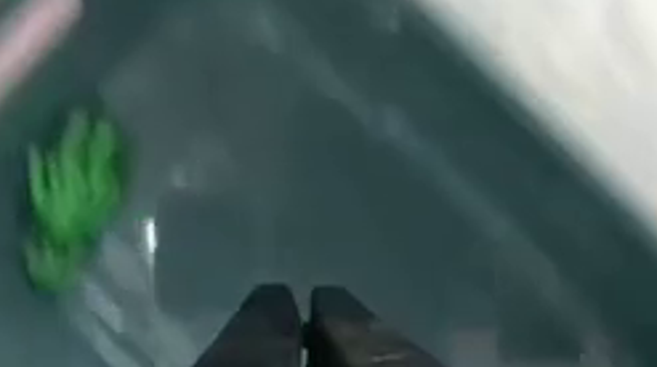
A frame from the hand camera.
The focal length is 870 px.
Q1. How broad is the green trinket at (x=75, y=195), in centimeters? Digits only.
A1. 2.0

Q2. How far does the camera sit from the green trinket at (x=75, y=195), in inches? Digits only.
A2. 7.2

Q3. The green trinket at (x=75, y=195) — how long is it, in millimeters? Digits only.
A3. 39

